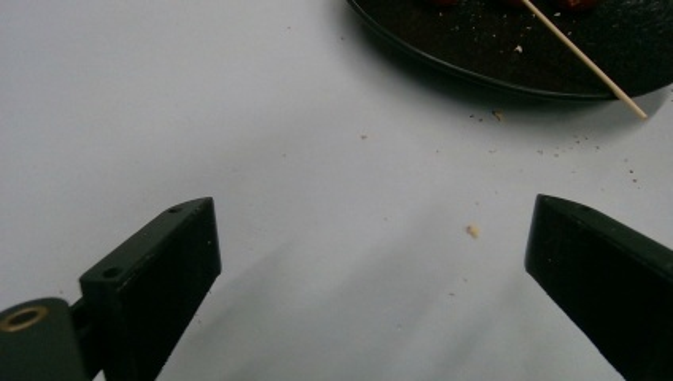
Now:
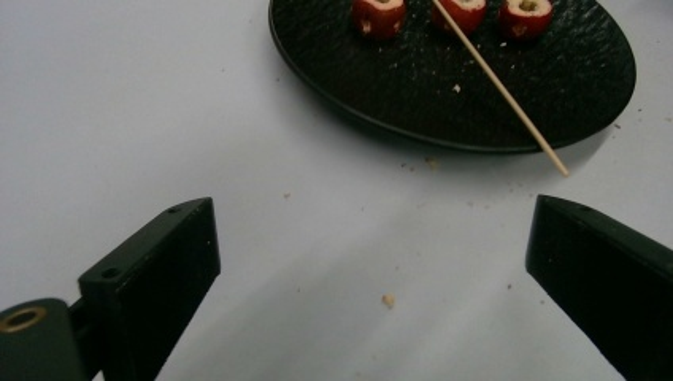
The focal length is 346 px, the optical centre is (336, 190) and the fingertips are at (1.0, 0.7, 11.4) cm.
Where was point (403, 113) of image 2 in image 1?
[473, 64]
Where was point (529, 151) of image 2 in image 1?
[603, 99]
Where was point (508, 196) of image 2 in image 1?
[576, 146]
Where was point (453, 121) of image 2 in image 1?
[521, 74]
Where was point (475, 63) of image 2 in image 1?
[533, 27]
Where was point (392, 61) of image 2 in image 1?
[453, 24]
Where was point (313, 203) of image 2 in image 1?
[389, 146]
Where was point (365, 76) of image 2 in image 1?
[431, 35]
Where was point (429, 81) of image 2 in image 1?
[490, 42]
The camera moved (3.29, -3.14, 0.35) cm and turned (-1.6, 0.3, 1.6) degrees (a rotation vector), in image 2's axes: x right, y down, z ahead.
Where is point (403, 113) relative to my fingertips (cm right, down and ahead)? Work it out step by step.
Same point in image 1: (473, 64)
Lens distortion: small
Corrected for the turn = (473, 64) rotated by (1.6, -0.3, -1.6) degrees = (469, 49)
Shift in x = 469 - 403 = 66 px
Pixels from centre = 469 - 336 = 133 px
Depth = (focal length * move right - pixels from centre * move ahead) / shift = (346 * 3.29 - 133 * 0.35) / 66 = (1138.34 - 46.55) / 66 = 1091.79 / 66 = 16.5 cm
Right of the camera = (x - centre x) * depth / focal length = (403 - 336) * 16.5 / 346 = 3.2 cm
Down from the camera = (y - centre y) * depth / focal length = (113 - 190) * 16.5 / 346 = -3.7 cm
From the fingertips = (right, down, depth) - fingertips = (3.2, -3.7, 16.5) - (1.0, 0.7, 11.4) = (2.2, -4.4, 5.1) cm
Would closing now pinch that exact spot? no
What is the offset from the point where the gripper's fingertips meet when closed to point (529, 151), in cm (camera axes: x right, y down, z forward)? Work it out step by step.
Same point in image 1: (603, 99)
Lens distortion: small
Corrected for the turn = (603, 99) rotated by (1.6, -0.3, -1.6) degrees = (599, 82)
Shift in x = 599 - 529 = 70 px
Pixels from centre = 599 - 336 = 263 px
Depth = (focal length * move right - pixels from centre * move ahead) / shift = (346 * 3.29 - 263 * 0.35) / 70 = (1138.34 - 92.05) / 70 = 1046.29 / 70 = 14.9 cm
Right of the camera = (x - centre x) * depth / focal length = (529 - 336) * 14.9 / 346 = 8.3 cm
Down from the camera = (y - centre y) * depth / focal length = (151 - 190) * 14.9 / 346 = -1.7 cm
From the fingertips = (right, down, depth) - fingertips = (8.3, -1.7, 14.9) - (1.0, 0.7, 11.4) = (7.3, -2.4, 3.5) cm
Would closing now pinch that exact spot? no
